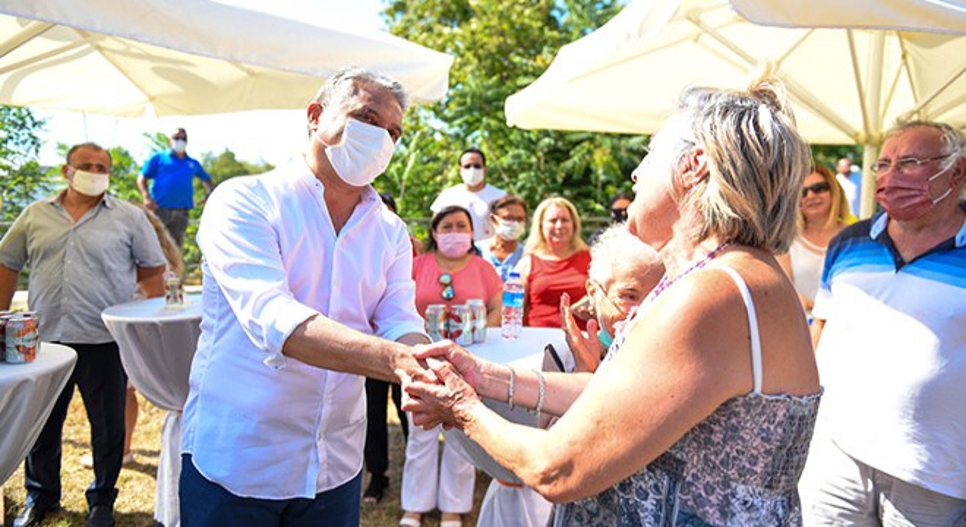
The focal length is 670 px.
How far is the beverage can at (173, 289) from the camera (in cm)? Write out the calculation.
Edge pixels: (173, 271), (173, 308)
Actual size ≈ 22.5 cm
Apparent size = 308 - 271 = 37 px
Distance = focal length · actual size / apparent size = 670 · 22.5 / 37 = 407.4 cm
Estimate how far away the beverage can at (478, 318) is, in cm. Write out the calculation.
Edge pixels: (474, 299), (482, 342)
Actual size ≈ 24.0 cm
Apparent size = √((482 - 474)² + (342 - 299)²) = 44 px
Distance = focal length · actual size / apparent size = 670 · 24.0 / 44 = 365.5 cm
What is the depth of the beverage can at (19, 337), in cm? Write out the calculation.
Edge pixels: (19, 311), (19, 364)
Actual size ≈ 21.8 cm
Apparent size = 364 - 311 = 53 px
Distance = focal length · actual size / apparent size = 670 · 21.8 / 53 = 275.6 cm
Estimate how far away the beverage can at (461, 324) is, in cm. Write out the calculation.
Edge pixels: (460, 304), (461, 345)
Actual size ≈ 21.6 cm
Apparent size = √((461 - 460)² + (345 - 304)²) = 41 px
Distance = focal length · actual size / apparent size = 670 · 21.6 / 41 = 353.0 cm
